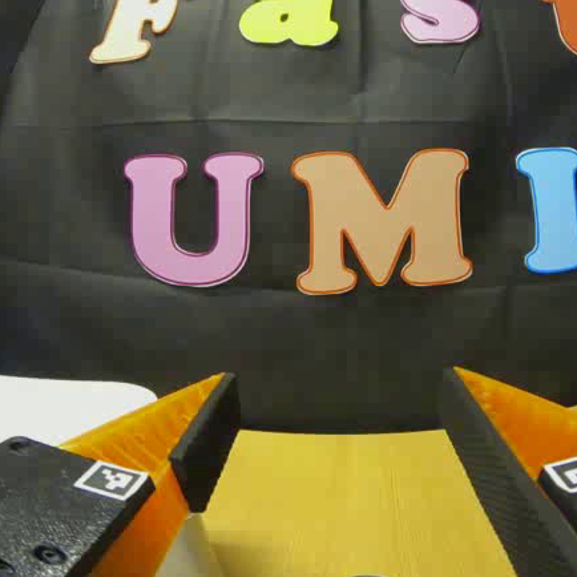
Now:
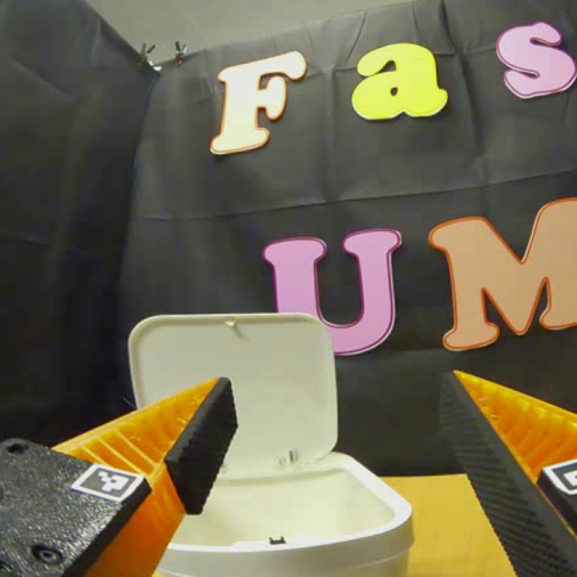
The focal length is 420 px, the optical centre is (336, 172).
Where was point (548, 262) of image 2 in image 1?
[416, 212]
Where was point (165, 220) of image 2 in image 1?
[33, 131]
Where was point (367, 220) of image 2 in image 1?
[232, 142]
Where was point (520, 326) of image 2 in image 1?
[380, 277]
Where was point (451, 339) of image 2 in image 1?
[305, 281]
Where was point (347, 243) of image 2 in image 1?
[208, 165]
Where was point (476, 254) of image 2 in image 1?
[340, 192]
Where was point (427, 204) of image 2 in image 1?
[296, 133]
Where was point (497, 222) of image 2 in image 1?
[366, 162]
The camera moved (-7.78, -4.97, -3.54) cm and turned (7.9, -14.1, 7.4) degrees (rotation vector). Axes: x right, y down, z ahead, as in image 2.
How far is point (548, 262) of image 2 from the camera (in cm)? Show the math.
Same point in image 1: (416, 212)
Lens distortion: too large to triangulate
Estimated depth ~ 78.7 cm
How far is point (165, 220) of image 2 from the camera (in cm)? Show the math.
Same point in image 1: (33, 131)
Lens distortion: too large to triangulate
Estimated depth ~ 110.0 cm
